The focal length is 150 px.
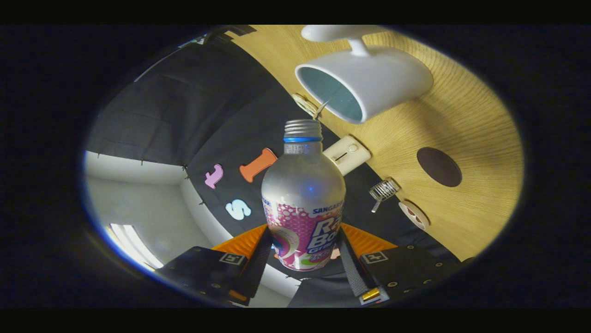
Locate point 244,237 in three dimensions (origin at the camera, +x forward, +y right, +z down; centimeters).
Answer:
(10.8, -4.5, 6.2)

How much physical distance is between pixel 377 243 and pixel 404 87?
0.131 m

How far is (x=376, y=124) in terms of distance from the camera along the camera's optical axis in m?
0.242

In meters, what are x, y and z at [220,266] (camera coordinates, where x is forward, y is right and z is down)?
(0.062, -0.046, 0.062)

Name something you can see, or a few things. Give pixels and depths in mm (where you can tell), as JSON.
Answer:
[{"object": "wooden table", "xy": [470, 152]}, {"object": "dark round coaster", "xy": [439, 167]}, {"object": "white mug", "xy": [369, 81], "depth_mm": 64}, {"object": "bottle", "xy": [304, 203], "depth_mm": 91}]

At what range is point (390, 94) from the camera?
0.070 metres

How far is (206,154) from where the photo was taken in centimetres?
89.5

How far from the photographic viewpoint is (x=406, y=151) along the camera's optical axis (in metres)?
0.223

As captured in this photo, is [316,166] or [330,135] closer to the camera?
[316,166]

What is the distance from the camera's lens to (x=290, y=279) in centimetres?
109.7

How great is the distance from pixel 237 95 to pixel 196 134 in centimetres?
38.2

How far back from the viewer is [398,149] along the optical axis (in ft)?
0.804

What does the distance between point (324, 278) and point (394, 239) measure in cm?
62.4

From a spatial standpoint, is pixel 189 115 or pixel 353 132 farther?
pixel 189 115

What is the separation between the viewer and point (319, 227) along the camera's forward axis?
10.0cm

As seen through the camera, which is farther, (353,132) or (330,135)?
(330,135)

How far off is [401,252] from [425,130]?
16.4cm

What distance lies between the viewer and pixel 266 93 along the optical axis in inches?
29.29
